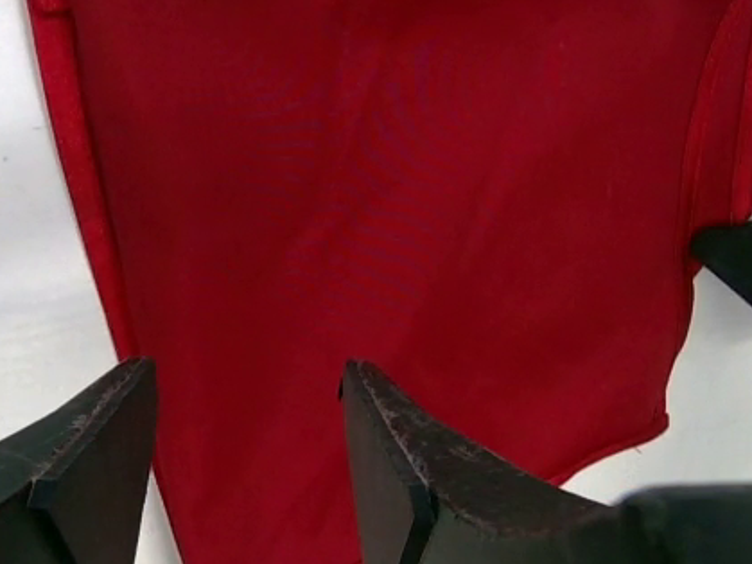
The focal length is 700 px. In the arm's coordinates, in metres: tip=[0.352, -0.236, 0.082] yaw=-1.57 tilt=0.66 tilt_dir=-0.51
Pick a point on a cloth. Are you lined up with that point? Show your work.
Cloth: at (415, 123)
Going straight down, the gripper lands at: (181, 289)
Gap right in the picture ~ 0.076 m
Gap up in the picture ~ 0.044 m
Picture right, in the arm's axes = (cos(yaw), sin(yaw)) = (cos(-1.57), sin(-1.57)) = (0.001, -1.000)
Picture up, in the arm's axes = (-sin(yaw), cos(yaw)) = (1.000, 0.001)
Move = gap right * picture right + gap up * picture up = 0.076 * (0.001, -1.000) + 0.044 * (1.000, 0.001) = (0.044, -0.076) m
Target = tip + move = (0.352, -0.236) + (0.044, -0.076) = (0.396, -0.312) m
Length of the move = sqrt(0.044**2 + (-0.076)**2) = 0.088 m
Lined up (within 0.02 m)? 0.088 >= 0.02, so no
